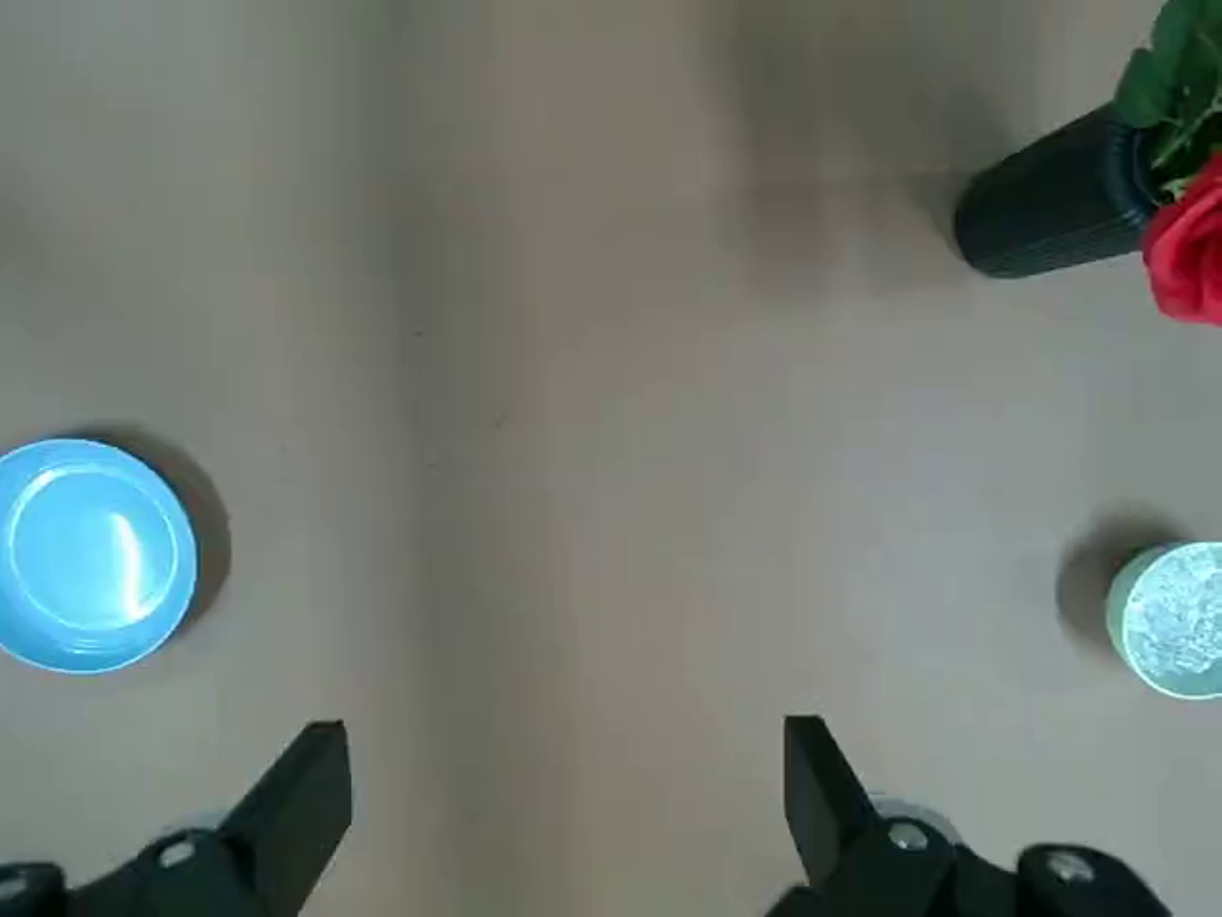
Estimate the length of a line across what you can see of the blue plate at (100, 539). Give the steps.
Physical span ≈ 19.7 cm
Opposite edges: (98, 444), (98, 673)
Span in pixels = 673 - 444 = 229 px
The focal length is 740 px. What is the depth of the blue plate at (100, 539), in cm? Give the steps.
Depth = focal length * physical span / span in pixels = 740 * 19.7 / 229 = 63.7 cm
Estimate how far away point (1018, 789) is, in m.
0.673
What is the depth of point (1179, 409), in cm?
64.4
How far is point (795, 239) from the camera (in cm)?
62.2
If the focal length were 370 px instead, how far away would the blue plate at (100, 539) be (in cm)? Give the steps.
Depth = focal length * physical span / span in pixels = 370 * 19.7 / 229 = 31.8 cm
